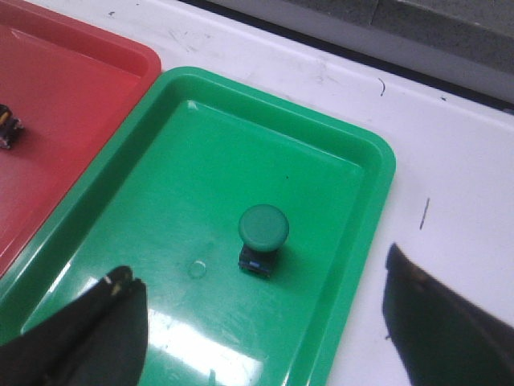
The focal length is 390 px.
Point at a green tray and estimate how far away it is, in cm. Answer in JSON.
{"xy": [210, 148], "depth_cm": 41.5}
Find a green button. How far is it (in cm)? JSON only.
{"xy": [263, 224], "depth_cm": 29.5}
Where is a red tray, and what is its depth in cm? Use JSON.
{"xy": [74, 76], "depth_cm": 44.9}
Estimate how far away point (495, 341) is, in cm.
7.1
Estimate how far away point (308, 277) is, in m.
0.354
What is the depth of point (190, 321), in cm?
33.0
